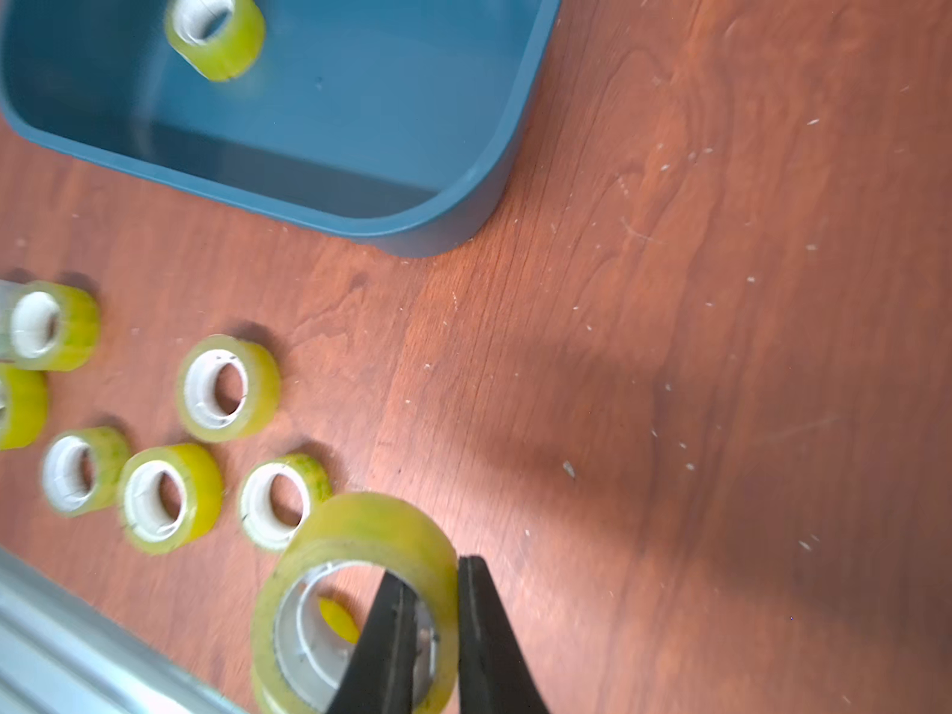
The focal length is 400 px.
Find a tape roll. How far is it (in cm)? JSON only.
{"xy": [214, 31], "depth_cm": 22.7}
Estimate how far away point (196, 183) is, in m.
0.145
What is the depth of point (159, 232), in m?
0.231
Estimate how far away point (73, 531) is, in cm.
22.9
